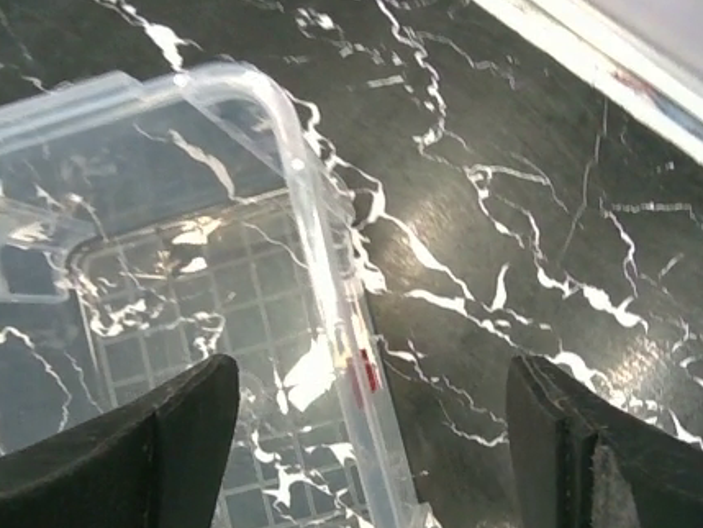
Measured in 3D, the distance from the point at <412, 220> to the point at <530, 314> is 3 inches.
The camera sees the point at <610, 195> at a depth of 12 inches.
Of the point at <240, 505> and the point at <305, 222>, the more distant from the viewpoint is the point at <240, 505>.
